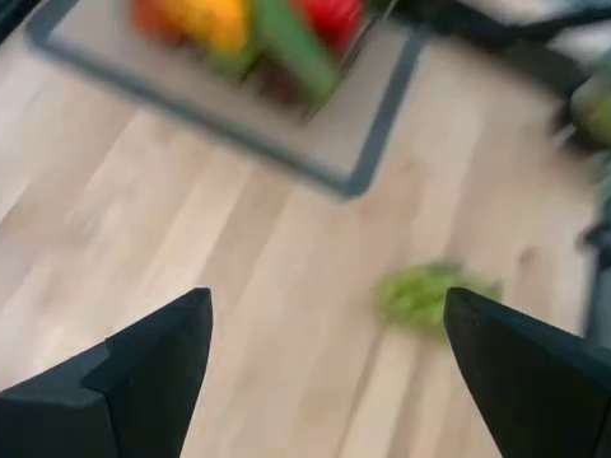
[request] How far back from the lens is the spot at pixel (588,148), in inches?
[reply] 21.4 in
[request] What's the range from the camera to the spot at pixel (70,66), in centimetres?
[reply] 43.5 cm
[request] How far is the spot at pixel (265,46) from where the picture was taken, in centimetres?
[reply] 40.6 cm
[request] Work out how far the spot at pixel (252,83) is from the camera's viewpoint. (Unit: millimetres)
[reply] 484 mm
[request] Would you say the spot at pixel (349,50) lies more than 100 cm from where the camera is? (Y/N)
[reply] N
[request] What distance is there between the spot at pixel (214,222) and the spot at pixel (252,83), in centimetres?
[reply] 17.8 cm
